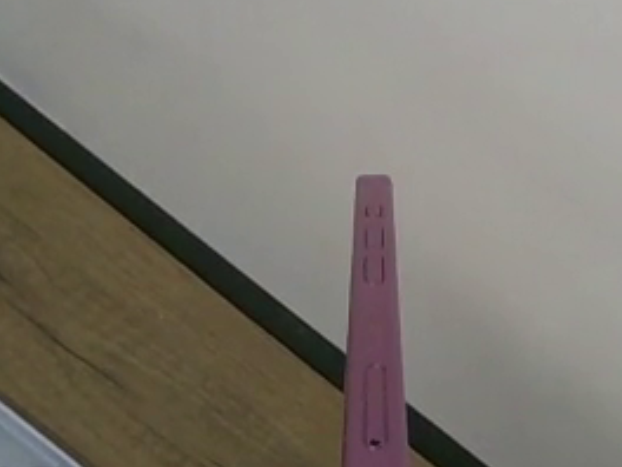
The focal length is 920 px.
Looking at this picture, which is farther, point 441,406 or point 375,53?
point 441,406

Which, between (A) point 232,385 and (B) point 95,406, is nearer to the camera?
(B) point 95,406

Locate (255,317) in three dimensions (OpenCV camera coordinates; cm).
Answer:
(-3.1, 4.8, 52.3)

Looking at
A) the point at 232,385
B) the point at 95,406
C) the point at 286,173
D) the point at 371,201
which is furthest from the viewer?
the point at 286,173

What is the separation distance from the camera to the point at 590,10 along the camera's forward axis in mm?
375

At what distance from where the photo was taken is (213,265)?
1.777ft

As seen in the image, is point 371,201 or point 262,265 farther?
point 262,265

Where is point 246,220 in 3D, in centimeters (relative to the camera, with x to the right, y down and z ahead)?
(-3.6, -0.7, 53.0)

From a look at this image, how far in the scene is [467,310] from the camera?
471 millimetres

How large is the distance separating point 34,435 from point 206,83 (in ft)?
0.684

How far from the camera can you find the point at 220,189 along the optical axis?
1.740ft

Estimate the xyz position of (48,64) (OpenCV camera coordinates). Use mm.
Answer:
(-155, -99, 566)

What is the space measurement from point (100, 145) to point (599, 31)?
1.028 feet

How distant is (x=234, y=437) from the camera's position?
44.0cm

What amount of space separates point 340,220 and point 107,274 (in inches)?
4.91

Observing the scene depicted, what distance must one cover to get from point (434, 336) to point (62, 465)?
20.2cm

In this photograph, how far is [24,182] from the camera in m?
0.515

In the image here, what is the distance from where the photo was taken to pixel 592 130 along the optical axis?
0.395m

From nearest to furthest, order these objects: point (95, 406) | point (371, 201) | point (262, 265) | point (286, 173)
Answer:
1. point (371, 201)
2. point (95, 406)
3. point (286, 173)
4. point (262, 265)

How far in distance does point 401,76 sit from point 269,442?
0.610 feet

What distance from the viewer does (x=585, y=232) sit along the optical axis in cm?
41.6

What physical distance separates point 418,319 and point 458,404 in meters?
0.055

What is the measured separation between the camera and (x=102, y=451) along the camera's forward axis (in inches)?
16.12
